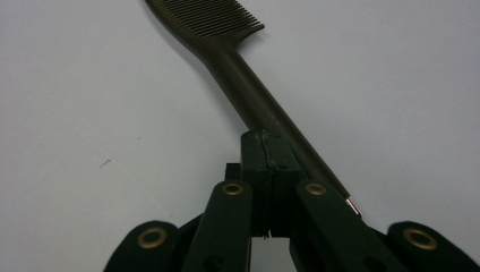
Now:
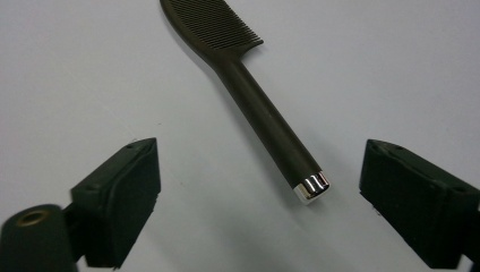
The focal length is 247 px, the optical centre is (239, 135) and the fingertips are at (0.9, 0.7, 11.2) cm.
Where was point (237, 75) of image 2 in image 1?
[232, 68]
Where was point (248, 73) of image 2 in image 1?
[246, 65]
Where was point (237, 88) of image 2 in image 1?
[234, 86]
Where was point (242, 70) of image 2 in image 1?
[239, 62]
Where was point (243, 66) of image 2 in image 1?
[240, 57]
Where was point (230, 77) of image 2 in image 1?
[223, 71]
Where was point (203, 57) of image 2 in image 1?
[189, 47]
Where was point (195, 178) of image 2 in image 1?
[188, 207]
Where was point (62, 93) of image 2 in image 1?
[12, 107]
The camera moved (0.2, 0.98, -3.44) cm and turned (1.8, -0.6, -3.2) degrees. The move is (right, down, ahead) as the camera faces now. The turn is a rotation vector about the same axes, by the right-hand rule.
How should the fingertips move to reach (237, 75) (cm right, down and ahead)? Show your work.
Same point in image 1: (232, 68)
Lens distortion: small
Corrected for the turn = (232, 68) rotated by (-1.8, 0.6, 3.2) degrees = (238, 76)
Shift in x = 238 - 237 = 1 px, too small to triangulate
Depth: about 16.1 cm
Right of the camera = (x - centre x) * depth / focal length = (237 - 239) * 16.1 / 247 = -0.1 cm
Down from the camera = (y - centre y) * depth / focal length = (75 - 135) * 16.1 / 247 = -3.9 cm
From the fingertips = (right, down, depth) - fingertips = (-0.1, -3.9, 16.1) - (0.9, 0.7, 11.2) = (-1.0, -4.6, 4.9) cm
Between the fingers? no
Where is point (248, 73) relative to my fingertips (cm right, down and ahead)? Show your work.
Same point in image 1: (246, 65)
Lens distortion: small
Corrected for the turn = (246, 65) rotated by (-1.8, 0.6, 3.2) degrees = (252, 74)
Shift in x = 252 - 248 = 4 px, too small to triangulate
Depth: about 16.4 cm
Right of the camera = (x - centre x) * depth / focal length = (248 - 239) * 16.4 / 247 = 0.6 cm
Down from the camera = (y - centre y) * depth / focal length = (73 - 135) * 16.4 / 247 = -4.1 cm
From the fingertips = (right, down, depth) - fingertips = (0.6, -4.1, 16.4) - (0.9, 0.7, 11.2) = (-0.3, -4.8, 5.2) cm
Between the fingers? no
